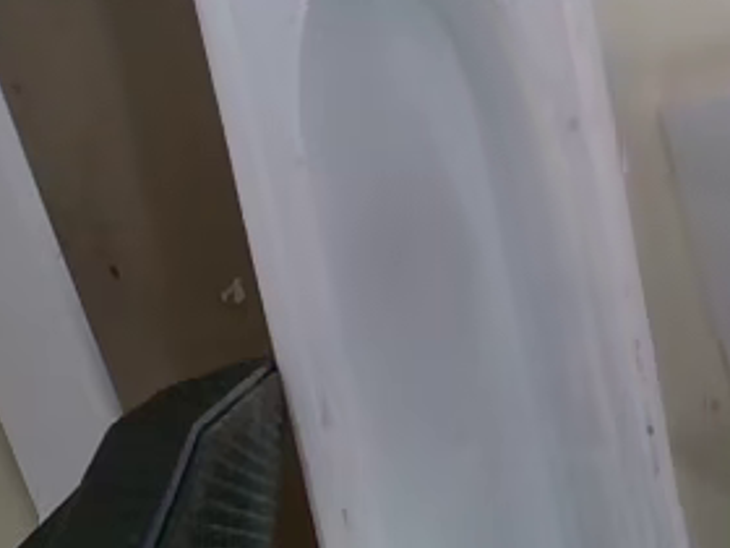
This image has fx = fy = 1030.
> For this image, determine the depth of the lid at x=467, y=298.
That's 0.160 meters.
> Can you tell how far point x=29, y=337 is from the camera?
About 0.110 meters from the camera.
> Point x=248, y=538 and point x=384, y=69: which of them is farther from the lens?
It's point x=384, y=69.
